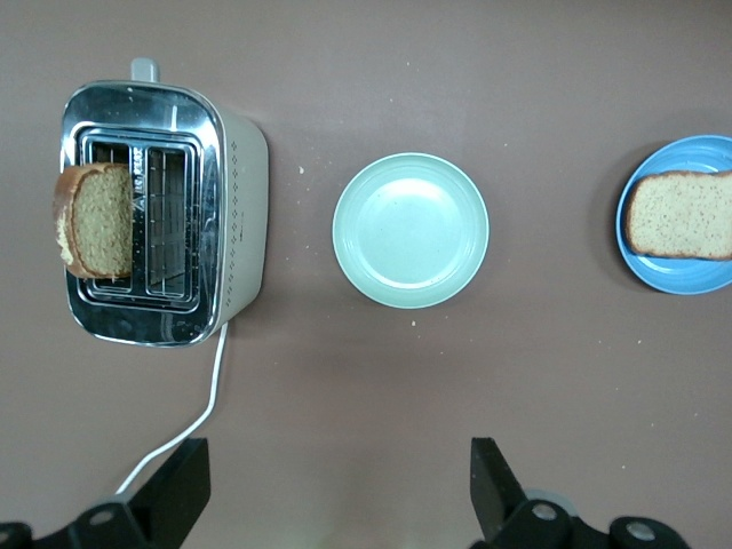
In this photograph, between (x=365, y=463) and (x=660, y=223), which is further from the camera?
(x=365, y=463)

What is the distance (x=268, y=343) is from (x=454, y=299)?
0.872 feet

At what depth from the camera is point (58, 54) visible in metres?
0.556

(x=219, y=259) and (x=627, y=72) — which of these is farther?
(x=627, y=72)

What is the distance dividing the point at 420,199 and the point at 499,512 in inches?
19.09

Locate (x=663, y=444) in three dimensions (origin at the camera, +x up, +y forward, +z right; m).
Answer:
(-0.240, 0.637, 0.426)

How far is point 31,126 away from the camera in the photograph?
57.4cm

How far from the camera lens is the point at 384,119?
22.10 inches

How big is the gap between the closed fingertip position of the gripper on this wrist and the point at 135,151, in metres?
0.357

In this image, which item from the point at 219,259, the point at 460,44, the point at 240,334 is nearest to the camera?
the point at 219,259

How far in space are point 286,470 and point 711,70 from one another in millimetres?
778

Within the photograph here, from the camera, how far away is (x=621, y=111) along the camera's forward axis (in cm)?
55.3

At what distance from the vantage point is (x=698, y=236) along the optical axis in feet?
1.821

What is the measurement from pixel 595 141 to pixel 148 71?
0.523 m

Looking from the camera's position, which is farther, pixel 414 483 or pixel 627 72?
pixel 414 483

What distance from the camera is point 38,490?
0.678 m

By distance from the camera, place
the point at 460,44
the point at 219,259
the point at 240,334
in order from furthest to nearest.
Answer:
1. the point at 240,334
2. the point at 460,44
3. the point at 219,259

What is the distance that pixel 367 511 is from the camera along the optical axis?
2.198ft

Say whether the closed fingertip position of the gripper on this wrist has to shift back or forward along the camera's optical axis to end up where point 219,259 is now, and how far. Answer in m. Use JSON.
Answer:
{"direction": "forward", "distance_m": 0.257}

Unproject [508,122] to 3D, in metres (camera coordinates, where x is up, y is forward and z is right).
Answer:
(0.198, 0.558, 0.175)

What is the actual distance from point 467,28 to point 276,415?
0.576 m

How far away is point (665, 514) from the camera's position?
65.8cm

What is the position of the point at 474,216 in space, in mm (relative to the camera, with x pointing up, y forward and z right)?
(80, 565, 133)

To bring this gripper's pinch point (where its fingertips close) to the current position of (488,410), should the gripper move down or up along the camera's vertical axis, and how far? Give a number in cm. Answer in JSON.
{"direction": "down", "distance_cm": 12.5}

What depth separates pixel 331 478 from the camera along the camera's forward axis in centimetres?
66.0

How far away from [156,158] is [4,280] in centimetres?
39.1

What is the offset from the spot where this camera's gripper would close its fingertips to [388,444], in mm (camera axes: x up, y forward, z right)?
(-179, 482, 37)
